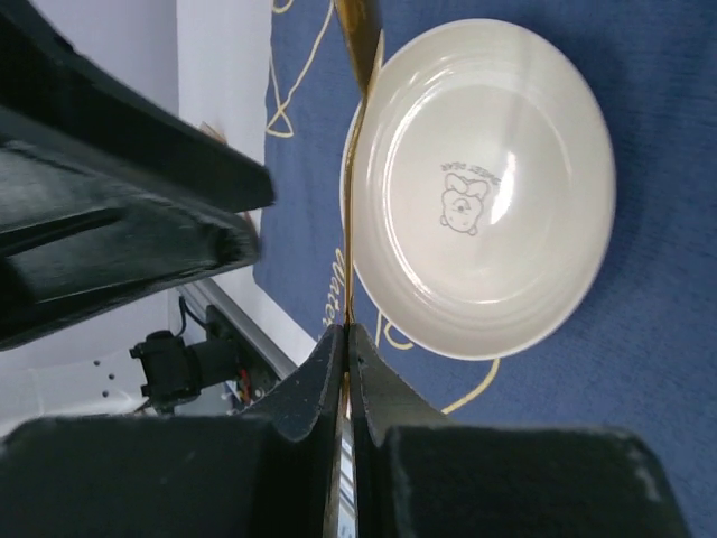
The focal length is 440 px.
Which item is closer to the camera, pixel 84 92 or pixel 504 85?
pixel 84 92

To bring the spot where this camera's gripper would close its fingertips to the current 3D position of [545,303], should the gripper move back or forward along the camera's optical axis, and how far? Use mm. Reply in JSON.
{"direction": "forward", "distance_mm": 89}

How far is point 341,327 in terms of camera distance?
14.0 centimetres

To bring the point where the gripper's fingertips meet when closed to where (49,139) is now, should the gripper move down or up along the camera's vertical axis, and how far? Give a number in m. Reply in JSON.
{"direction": "up", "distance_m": 0.051}

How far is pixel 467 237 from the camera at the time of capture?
0.931 ft

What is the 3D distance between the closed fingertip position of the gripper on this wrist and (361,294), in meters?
0.234

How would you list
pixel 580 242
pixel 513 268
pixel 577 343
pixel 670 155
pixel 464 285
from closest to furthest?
1. pixel 670 155
2. pixel 580 242
3. pixel 577 343
4. pixel 513 268
5. pixel 464 285

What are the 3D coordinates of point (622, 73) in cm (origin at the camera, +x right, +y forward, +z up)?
(12.3, 20.3, 9.3)

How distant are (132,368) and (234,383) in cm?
17.6

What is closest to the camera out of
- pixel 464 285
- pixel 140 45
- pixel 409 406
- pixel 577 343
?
pixel 409 406

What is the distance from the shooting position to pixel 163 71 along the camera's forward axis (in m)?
0.680

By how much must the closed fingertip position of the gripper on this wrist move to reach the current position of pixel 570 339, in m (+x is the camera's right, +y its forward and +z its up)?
(0.121, 0.092, -0.016)

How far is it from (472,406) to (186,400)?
1.300 ft

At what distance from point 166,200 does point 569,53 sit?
21.1 centimetres

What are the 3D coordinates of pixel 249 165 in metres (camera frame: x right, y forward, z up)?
(-0.037, 0.148, 0.036)

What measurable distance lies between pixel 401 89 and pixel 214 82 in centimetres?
34.7

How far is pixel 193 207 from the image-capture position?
0.373 ft

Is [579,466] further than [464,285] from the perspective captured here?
No

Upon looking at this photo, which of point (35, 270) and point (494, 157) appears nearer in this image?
point (35, 270)

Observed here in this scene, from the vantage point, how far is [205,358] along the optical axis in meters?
0.581

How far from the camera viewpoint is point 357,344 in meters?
0.121

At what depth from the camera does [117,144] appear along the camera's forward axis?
12.1 centimetres

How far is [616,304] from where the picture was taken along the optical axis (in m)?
0.221

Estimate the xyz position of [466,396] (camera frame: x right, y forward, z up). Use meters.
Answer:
(0.076, 0.308, -0.087)

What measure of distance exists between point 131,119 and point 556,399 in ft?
0.835

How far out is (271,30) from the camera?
0.425m

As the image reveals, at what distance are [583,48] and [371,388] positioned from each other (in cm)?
21.2
